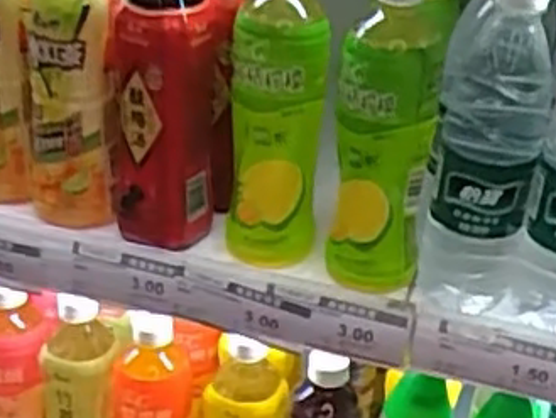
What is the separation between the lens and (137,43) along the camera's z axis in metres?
0.67

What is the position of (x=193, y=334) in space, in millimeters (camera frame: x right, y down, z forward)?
(-76, 112, 895)

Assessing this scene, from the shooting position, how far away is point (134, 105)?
2.251 ft

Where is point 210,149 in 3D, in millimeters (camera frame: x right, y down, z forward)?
(-53, -46, 786)

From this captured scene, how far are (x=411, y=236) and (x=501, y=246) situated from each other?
0.06m

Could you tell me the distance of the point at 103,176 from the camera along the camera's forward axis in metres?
0.74

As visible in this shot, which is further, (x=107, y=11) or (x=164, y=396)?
(x=164, y=396)

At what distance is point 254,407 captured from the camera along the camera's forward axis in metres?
0.79

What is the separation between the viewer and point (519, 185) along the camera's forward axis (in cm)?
63.0

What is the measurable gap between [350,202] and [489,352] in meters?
0.14

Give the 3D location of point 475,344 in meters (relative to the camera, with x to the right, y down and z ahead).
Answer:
(0.134, 0.092, 0.669)

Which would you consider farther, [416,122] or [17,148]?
[17,148]

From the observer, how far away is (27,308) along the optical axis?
2.894 ft

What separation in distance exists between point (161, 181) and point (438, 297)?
212mm

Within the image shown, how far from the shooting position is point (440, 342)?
2.217 feet

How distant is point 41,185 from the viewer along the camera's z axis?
29.73 inches

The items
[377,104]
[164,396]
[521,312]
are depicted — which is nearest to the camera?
[377,104]

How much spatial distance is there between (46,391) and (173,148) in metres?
0.28

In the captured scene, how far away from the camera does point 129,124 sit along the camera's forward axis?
702mm

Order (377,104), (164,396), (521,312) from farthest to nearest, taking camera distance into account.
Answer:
(164,396), (521,312), (377,104)

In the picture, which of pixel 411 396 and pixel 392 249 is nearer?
pixel 392 249

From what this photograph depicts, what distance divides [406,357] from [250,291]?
0.12m

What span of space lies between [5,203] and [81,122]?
0.320 feet
